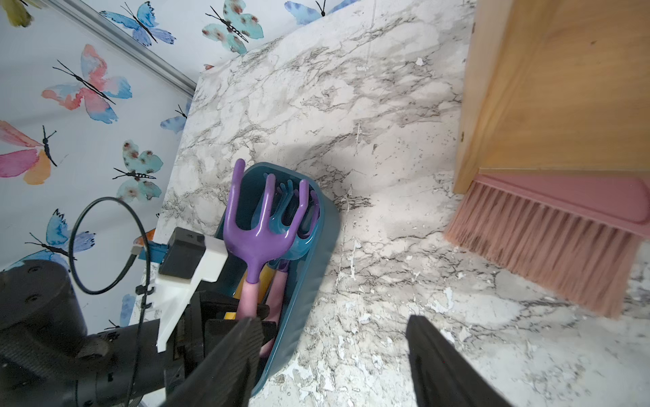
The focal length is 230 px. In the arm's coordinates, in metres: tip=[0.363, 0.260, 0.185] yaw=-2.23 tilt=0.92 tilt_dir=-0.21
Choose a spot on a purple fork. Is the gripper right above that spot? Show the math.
Purple fork: at (256, 245)
Where the gripper would land: (410, 306)
Offset right in the picture ≈ -0.119 m
Offset up in the picture ≈ 0.052 m
Picture right, in the arm's axes = (cos(yaw), sin(yaw)) = (cos(-2.23), sin(-2.23)) = (-0.612, -0.790)
Picture up, in the arm's axes = (-sin(yaw), cos(yaw)) = (0.790, -0.612)
Move = offset right × picture right + offset up × picture up = -0.119 × (-0.612, -0.790) + 0.052 × (0.790, -0.612) = (0.114, 0.062) m
Target = tip + move = (0.363, 0.260) + (0.114, 0.062) = (0.477, 0.322) m
Distance to move = √(0.114² + 0.062²) = 0.130 m
Lined up (within 0.02 m)? 0.130 ≥ 0.02, so no
